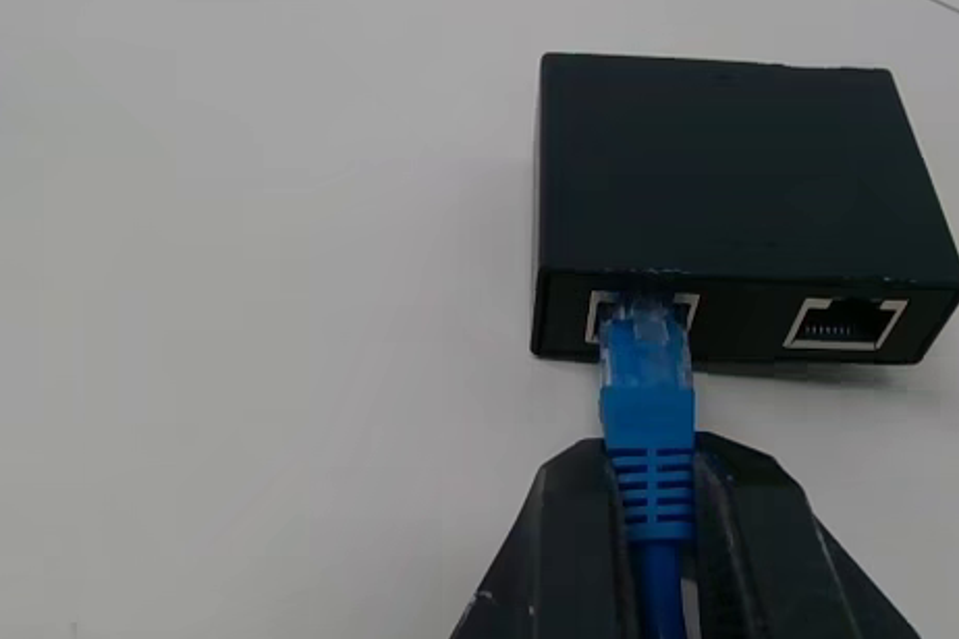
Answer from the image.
Operator: Judging by the image, how wide do you think the small black box is? (Unit: cm)
Robot: 6cm.
